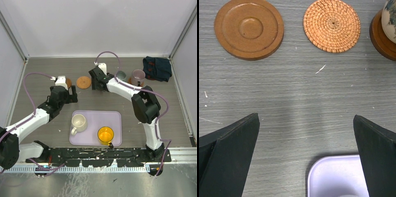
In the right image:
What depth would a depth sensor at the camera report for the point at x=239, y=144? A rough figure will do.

About 11 cm.

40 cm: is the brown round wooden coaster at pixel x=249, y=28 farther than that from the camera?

No.

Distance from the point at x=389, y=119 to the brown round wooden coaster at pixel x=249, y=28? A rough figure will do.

About 29 cm.

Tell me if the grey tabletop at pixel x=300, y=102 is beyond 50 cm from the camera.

No.

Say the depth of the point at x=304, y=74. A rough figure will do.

About 27 cm.

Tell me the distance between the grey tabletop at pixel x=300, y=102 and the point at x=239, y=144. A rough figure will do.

About 16 cm.

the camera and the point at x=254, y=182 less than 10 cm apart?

No.

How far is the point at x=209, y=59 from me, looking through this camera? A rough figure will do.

About 26 cm.

